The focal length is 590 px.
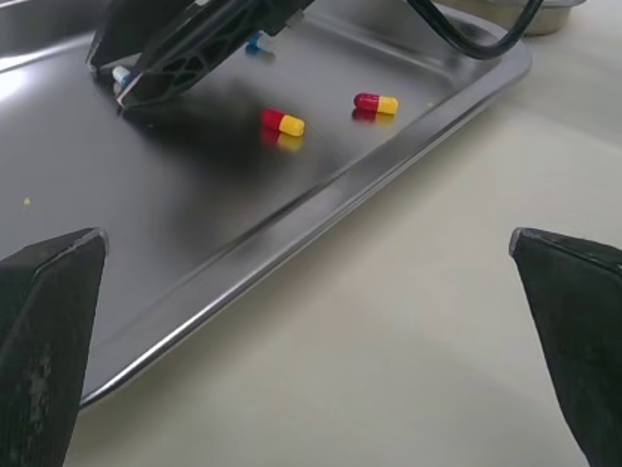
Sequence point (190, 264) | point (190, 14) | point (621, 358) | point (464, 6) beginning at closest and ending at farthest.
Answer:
point (621, 358), point (190, 264), point (190, 14), point (464, 6)

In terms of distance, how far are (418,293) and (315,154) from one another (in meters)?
0.076

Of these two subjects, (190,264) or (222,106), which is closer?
(190,264)

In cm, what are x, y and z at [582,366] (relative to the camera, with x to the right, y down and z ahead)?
(3.8, 1.8, 8.6)

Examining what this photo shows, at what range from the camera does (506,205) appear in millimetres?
211

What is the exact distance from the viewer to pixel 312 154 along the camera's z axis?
0.741 feet

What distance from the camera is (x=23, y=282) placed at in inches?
2.77

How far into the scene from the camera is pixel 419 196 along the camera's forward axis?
0.208 m

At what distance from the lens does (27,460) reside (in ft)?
0.220

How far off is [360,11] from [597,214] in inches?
6.89

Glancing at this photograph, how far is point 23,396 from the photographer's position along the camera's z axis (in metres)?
0.065

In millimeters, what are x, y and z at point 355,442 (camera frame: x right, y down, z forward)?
(10, 47, 137)

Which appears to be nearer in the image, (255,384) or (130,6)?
(255,384)

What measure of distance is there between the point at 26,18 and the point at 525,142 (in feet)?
0.767

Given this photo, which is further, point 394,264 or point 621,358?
point 394,264

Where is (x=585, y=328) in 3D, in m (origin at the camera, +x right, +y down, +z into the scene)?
(0.037, 0.013, 0.084)

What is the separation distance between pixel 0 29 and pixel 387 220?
0.201m

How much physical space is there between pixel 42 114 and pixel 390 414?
6.99 inches

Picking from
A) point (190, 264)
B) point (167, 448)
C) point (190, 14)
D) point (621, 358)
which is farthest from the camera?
point (190, 14)

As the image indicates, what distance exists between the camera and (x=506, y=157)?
235 mm

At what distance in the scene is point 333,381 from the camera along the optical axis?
5.83 inches

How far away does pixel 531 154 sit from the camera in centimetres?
23.9

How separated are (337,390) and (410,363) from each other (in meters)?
0.022
